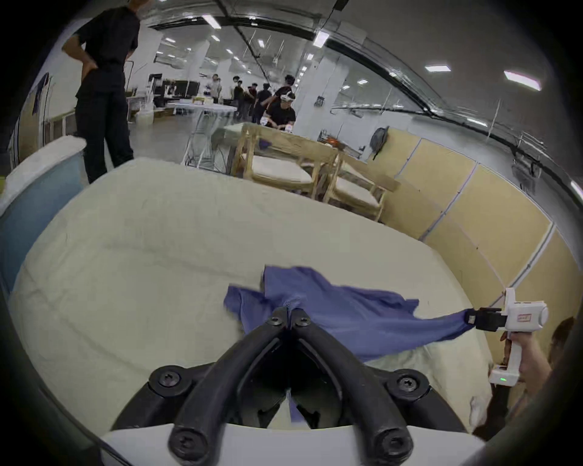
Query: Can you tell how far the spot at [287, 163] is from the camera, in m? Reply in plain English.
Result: The depth of the spot at [287, 163] is 1.253 m.
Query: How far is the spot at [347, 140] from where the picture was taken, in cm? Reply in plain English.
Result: The camera sees the spot at [347, 140] at a depth of 616.5 cm.
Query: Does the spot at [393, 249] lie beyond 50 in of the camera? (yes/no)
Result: no
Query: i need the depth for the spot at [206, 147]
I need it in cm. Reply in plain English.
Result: From where the picture was taken, the spot at [206, 147] is about 134.2 cm away.
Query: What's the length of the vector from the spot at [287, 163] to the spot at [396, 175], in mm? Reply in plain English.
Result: Between the spot at [287, 163] and the spot at [396, 175], the distance is 1729 mm.
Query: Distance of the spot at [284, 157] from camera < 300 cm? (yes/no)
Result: yes
